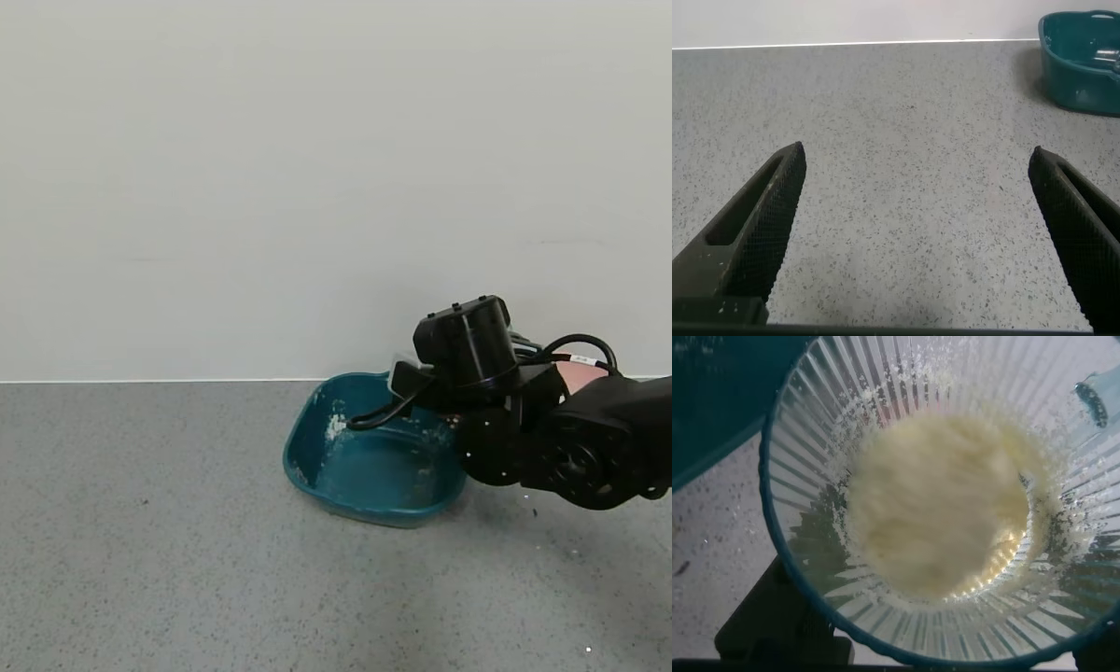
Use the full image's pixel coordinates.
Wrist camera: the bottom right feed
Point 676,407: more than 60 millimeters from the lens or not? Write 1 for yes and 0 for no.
1
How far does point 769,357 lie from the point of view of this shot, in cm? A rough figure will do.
Its depth is about 16 centimeters.
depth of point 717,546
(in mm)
About 225 millimeters.
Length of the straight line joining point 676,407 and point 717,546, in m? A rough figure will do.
Around 0.11 meters.
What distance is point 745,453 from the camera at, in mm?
Estimated at 226 millimeters.
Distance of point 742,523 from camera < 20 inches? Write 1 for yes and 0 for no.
1
